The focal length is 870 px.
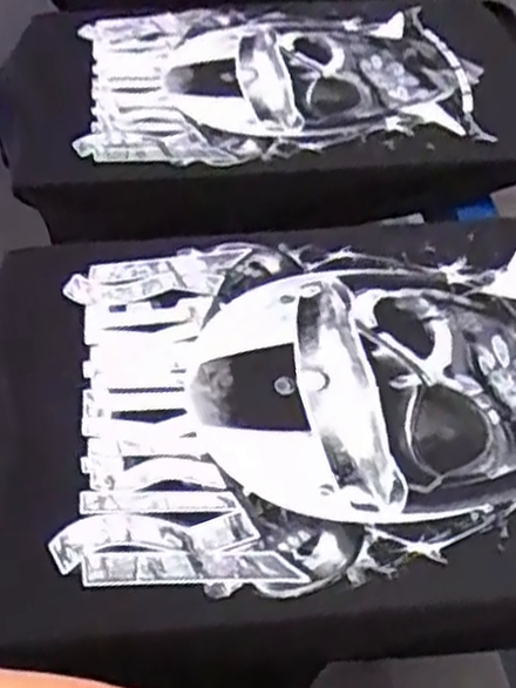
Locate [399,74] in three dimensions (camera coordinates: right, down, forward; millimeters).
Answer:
(168, -319, 1050)

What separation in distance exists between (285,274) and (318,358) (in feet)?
0.359

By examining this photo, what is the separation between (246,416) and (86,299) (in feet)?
0.642

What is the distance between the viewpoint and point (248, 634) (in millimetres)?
565

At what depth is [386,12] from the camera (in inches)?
45.68

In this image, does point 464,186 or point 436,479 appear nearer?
point 436,479

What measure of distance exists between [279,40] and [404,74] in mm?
161

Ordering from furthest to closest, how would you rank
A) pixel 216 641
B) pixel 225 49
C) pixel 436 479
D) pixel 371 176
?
pixel 225 49 → pixel 371 176 → pixel 436 479 → pixel 216 641

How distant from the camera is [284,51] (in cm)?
107.8

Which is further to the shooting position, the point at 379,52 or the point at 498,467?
the point at 379,52

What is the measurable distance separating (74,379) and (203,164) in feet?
1.073

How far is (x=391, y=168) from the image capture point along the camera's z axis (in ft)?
3.128

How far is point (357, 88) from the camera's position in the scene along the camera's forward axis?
1018 mm

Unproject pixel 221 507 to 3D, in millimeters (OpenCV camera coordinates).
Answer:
(-27, 118, 616)

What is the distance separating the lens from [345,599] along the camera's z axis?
0.570 m

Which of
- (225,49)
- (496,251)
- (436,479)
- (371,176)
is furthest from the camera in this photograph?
(225,49)

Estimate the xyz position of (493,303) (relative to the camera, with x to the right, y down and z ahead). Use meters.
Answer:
(0.208, -0.035, 0.772)

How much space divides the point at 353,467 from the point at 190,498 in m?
0.122

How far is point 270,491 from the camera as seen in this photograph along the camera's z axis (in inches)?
24.30

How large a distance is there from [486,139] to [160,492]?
57.4 centimetres

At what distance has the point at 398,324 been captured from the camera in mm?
748

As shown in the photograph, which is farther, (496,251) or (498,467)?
(496,251)

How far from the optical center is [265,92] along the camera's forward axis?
3.350ft
